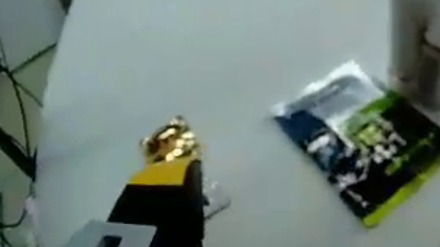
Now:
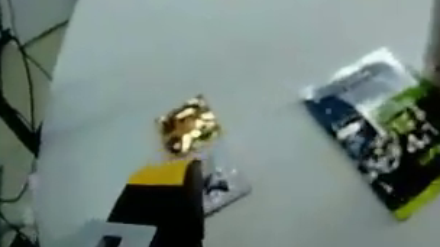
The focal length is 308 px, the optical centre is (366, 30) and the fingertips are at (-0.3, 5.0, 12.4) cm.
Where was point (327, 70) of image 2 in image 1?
[299, 85]
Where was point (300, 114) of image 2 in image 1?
[272, 130]
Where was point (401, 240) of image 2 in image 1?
out of view
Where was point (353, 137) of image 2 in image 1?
[323, 150]
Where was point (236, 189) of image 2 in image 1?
[215, 203]
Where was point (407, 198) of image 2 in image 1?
[375, 206]
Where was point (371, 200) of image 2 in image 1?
[341, 209]
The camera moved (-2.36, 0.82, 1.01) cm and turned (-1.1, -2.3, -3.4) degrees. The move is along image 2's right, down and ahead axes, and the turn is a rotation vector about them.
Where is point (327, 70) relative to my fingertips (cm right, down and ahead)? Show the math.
Same point in image 1: (299, 85)
Lens distortion: too large to triangulate
Estimated depth ≈ 32.5 cm
Right of the camera = (x − centre x) × depth ÷ focal length = (327 − 366) × 32.5 ÷ 308 = -4.1 cm
Down from the camera = (y − centre y) × depth ÷ focal length = (70 − 30) × 32.5 ÷ 308 = 4.2 cm
From the fingertips = (right, down, depth) − fingertips = (-4.1, 4.2, 32.5) − (-0.3, 5.0, 12.4) = (-3.8, -0.8, 20.1) cm
Is that point where the fingertips would close? no
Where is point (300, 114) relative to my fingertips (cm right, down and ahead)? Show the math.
Same point in image 1: (272, 130)
Lens distortion: too large to triangulate
Estimated depth ≈ 27.8 cm
Right of the camera ≈ -6.2 cm
Down from the camera ≈ 7.9 cm
From the fingertips = (right, down, depth) − fingertips = (-6.2, 7.9, 27.8) − (-0.3, 5.0, 12.4) = (-5.9, 2.9, 15.4) cm
Is that point where the fingertips would close? no
